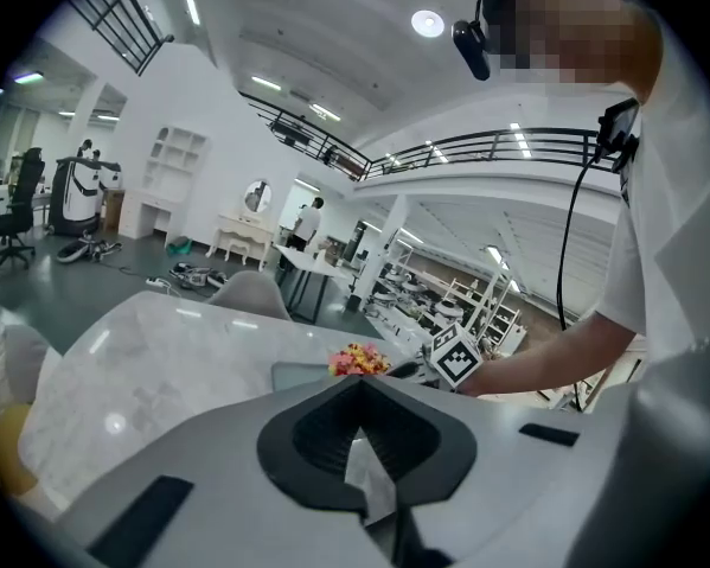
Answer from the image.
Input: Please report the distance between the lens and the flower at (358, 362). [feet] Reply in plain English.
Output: 1.2 feet, roughly.
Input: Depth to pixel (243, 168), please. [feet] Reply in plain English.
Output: 8.3 feet.
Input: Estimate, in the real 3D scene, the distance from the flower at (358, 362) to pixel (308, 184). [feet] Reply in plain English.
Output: Somewhere around 19.1 feet.
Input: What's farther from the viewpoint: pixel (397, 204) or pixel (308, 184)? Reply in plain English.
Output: Pixel (308, 184) is more distant.
